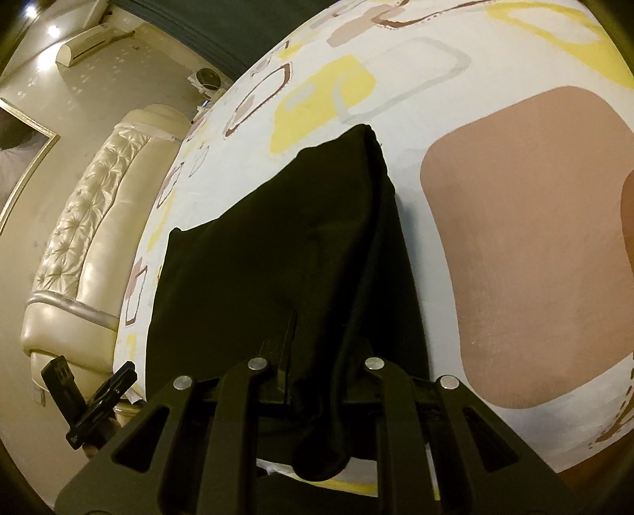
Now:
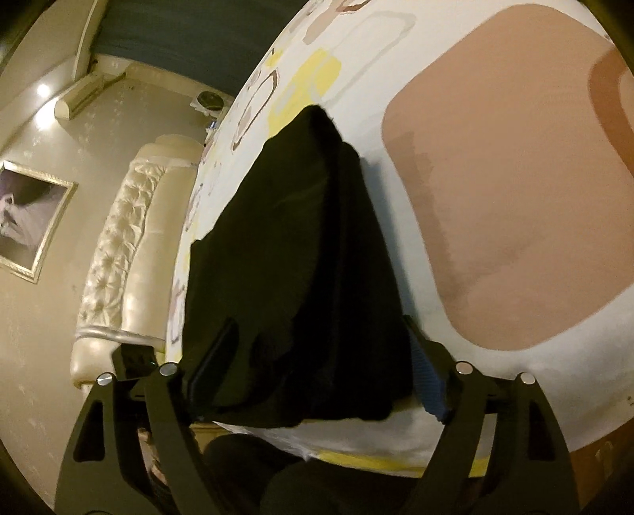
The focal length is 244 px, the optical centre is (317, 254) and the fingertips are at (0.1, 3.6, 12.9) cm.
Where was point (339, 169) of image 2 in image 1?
[380, 203]
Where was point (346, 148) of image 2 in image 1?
[387, 181]
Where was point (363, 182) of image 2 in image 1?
[400, 222]
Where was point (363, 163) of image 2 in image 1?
[397, 200]
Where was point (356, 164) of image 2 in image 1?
[395, 201]
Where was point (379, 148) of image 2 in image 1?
[415, 189]
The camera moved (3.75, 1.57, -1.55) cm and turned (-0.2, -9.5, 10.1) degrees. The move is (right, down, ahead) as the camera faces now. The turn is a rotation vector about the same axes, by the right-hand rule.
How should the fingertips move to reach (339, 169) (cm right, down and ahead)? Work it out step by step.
Match in image 1: (380, 203)
Lens distortion: small
Corrected for the turn = (380, 203) rotated by (0.2, 9.5, -10.1) degrees = (414, 185)
Parallax in x = 414 − 339 = 75 px
Pixels from centre = 414 − 317 = 97 px
Depth = (focal length × move right − pixels from centre × move ahead) / parallax = (244 × 3.75 − 97 × (-1.55)) / 75 = (915 − (-150.35)) / 75 = 1065.35 / 75 = 14.2 cm
Right of the camera ≈ 1.4 cm
Down from the camera ≈ -5.2 cm
Offset = (right, down, depth) − fingertips = (1.4, -5.2, 14.2) − (0.1, 3.6, 12.9) = (1.3, -8.8, 1.3) cm
Is that point where the fingertips would close? no
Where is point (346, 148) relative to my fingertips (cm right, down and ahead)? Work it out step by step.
Match in image 1: (387, 181)
Lens distortion: small
Corrected for the turn = (387, 181) rotated by (0.2, 9.5, -10.1) degrees = (418, 160)
Parallax in x = 418 − 346 = 72 px
Pixels from centre = 418 − 317 = 101 px
Depth = (focal length × move right − pixels from centre × move ahead) / parallax = (244 × 3.75 − 101 × (-1.55)) / 72 = (915 − (-156.55)) / 72 = 1071.55 / 72 = 14.9 cm
Right of the camera ≈ 1.9 cm
Down from the camera ≈ -7.0 cm
Offset = (right, down, depth) − fingertips = (1.9, -7.0, 14.9) − (0.1, 3.6, 12.9) = (1.8, -10.6, 2.0) cm
Is that point where the fingertips would close? no
